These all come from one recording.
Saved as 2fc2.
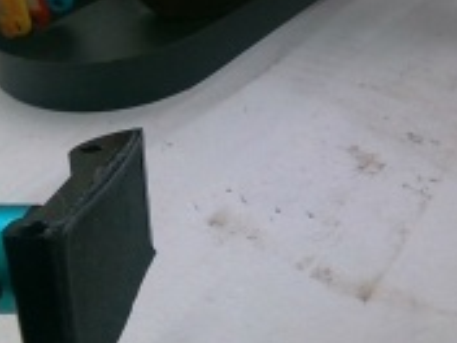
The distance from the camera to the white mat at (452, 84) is 0.303 m.
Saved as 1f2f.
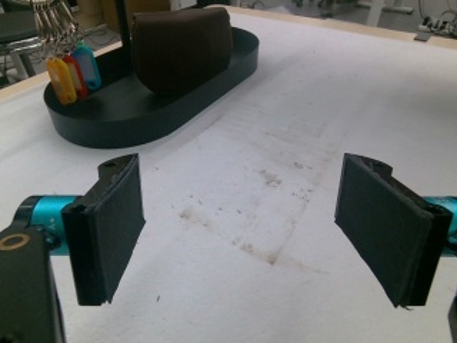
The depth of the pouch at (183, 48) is 0.314 m.
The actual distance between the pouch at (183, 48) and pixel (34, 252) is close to 0.290 m.
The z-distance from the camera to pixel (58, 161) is 0.269 m.
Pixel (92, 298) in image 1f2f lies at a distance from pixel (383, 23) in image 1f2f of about 3.026 m.
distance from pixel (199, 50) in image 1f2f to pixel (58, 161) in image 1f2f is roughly 0.177 m
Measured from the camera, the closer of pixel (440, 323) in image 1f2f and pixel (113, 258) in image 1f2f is pixel (113, 258) in image 1f2f.
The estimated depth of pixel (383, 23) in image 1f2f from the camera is 2.535 m.
